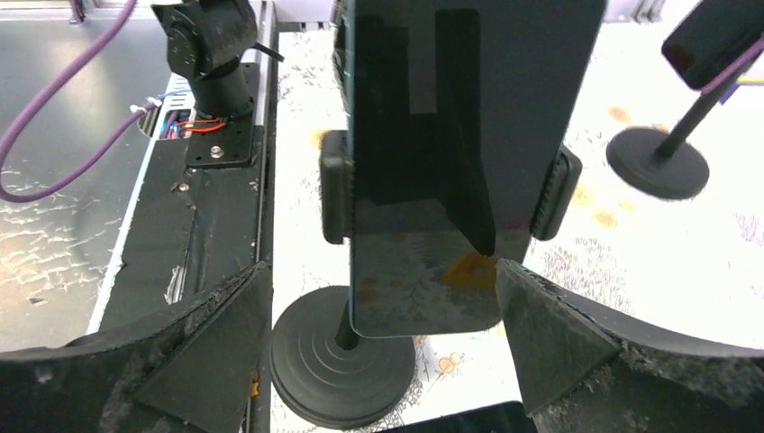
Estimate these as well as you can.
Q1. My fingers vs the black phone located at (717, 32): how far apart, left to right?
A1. right: 27.8 cm

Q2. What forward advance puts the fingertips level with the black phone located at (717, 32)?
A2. ~24.7 cm

